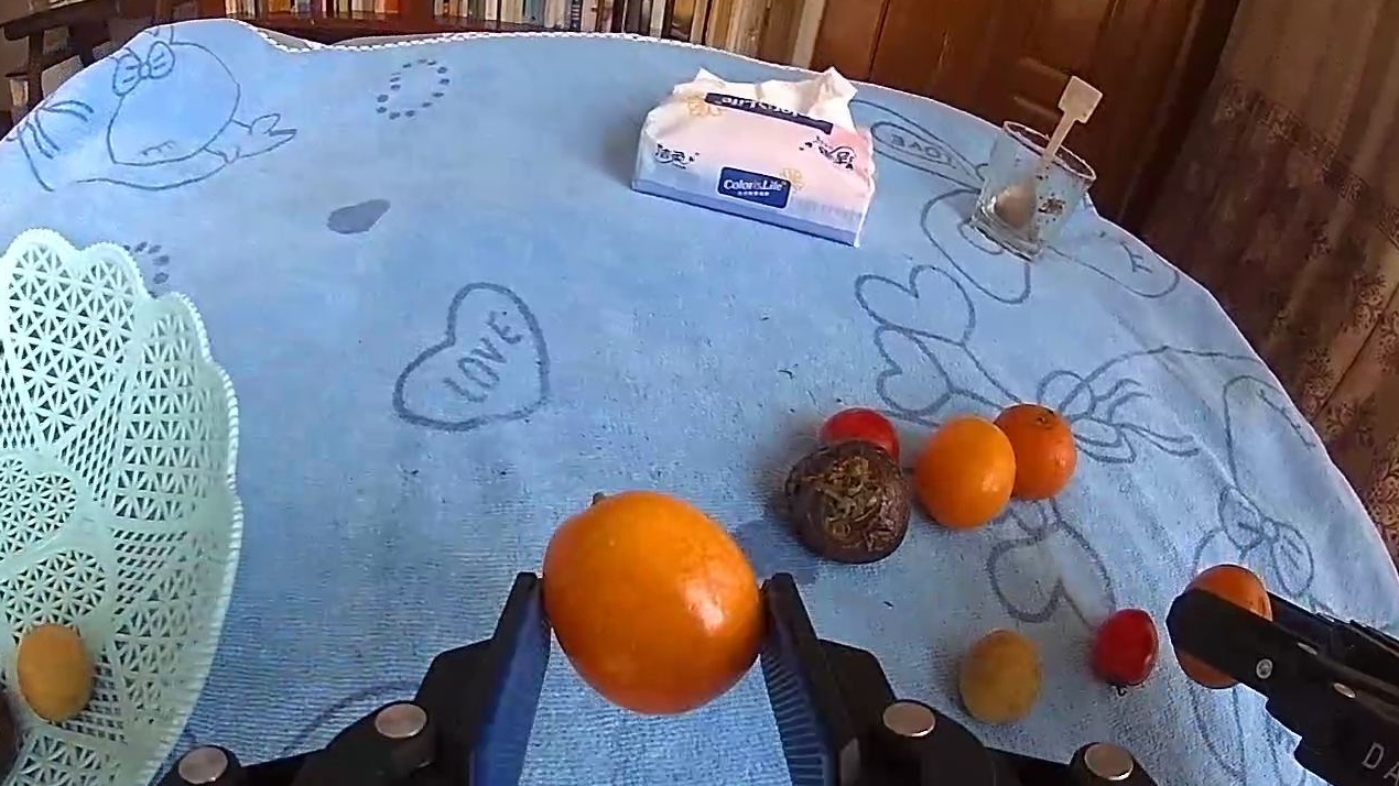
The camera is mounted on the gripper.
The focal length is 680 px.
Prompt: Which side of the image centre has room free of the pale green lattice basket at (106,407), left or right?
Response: right

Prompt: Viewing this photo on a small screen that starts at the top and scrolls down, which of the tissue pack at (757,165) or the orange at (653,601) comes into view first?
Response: the tissue pack

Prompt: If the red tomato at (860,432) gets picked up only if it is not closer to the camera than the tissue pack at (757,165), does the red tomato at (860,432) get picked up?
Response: no

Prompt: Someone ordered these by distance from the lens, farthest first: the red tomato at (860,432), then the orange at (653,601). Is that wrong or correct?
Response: correct

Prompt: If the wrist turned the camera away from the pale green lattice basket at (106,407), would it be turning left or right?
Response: right

